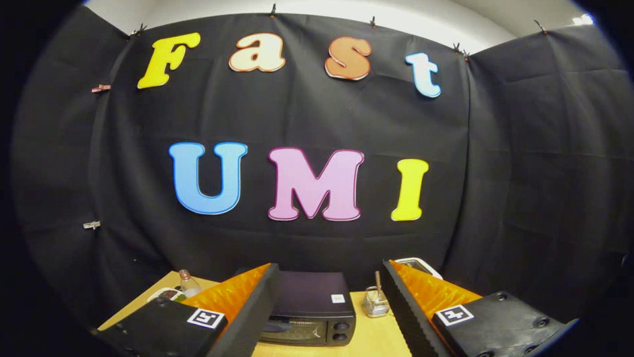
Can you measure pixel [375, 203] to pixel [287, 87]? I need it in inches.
24.6 in

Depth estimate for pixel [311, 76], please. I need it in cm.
76.6 cm

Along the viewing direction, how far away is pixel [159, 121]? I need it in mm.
705 mm

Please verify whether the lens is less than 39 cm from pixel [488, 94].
no

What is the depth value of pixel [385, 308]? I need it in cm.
64.0 cm

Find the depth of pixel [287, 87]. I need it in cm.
76.4 cm

